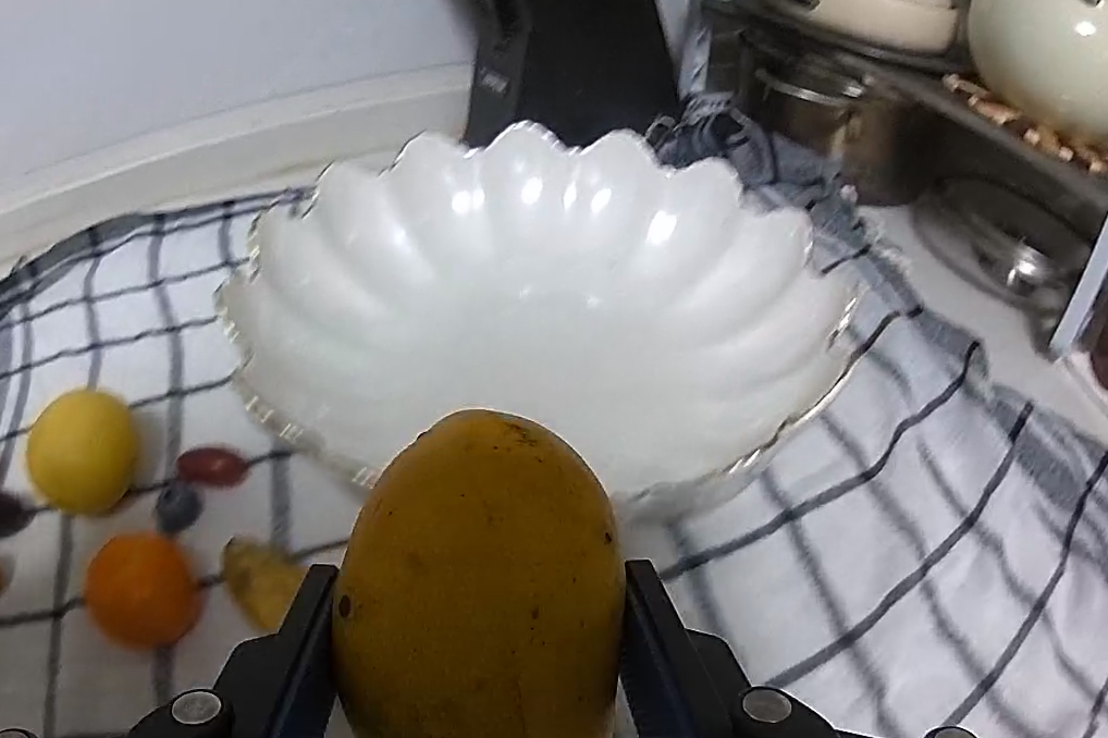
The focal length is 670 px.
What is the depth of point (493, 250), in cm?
39.4
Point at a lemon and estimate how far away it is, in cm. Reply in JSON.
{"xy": [83, 450], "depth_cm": 25.2}
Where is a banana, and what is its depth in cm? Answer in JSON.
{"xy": [262, 579], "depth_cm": 22.8}
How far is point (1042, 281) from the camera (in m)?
0.326
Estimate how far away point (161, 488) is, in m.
0.291
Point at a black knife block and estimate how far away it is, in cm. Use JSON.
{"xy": [566, 13], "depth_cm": 40.7}
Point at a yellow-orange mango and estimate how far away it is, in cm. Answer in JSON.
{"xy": [480, 644], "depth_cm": 9.1}
